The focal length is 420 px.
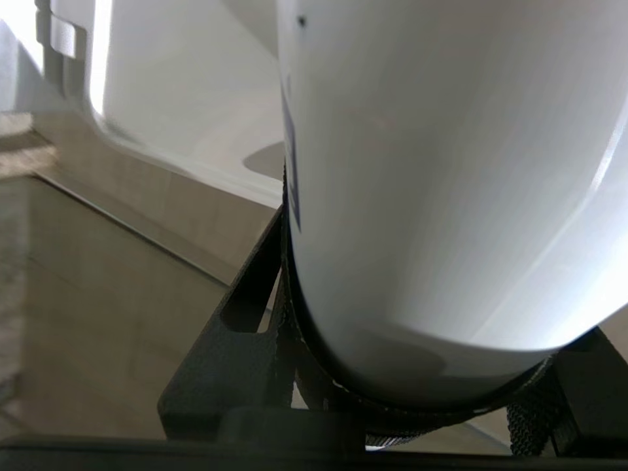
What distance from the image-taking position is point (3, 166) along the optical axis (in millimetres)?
691

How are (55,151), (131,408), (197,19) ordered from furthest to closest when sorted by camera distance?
(131,408), (55,151), (197,19)

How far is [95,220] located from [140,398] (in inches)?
16.62

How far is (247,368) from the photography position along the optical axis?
72 millimetres

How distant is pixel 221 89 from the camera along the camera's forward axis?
261 mm

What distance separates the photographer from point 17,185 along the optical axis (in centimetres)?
74.0

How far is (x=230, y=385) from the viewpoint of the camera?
0.070 metres

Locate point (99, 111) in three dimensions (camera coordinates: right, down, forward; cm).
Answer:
(-14.0, -8.2, 29.1)

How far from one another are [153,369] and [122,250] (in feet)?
0.900

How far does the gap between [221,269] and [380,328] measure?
66.5 centimetres

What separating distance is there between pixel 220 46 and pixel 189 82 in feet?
0.104

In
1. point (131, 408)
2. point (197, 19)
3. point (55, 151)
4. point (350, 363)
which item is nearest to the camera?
point (350, 363)

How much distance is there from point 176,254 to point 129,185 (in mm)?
130

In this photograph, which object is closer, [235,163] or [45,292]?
[235,163]

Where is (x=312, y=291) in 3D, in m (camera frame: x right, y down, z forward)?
(0.000, 0.009, 0.070)

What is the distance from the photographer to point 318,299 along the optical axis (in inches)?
2.71

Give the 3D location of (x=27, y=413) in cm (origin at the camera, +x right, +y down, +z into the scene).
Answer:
(-70.8, 44.2, 111.1)

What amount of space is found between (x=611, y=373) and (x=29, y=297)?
1.046 meters

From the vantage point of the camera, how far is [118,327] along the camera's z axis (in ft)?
2.795

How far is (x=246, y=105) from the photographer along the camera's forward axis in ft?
0.857

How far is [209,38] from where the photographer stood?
248mm

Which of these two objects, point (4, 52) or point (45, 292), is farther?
point (45, 292)

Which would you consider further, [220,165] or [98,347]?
[98,347]
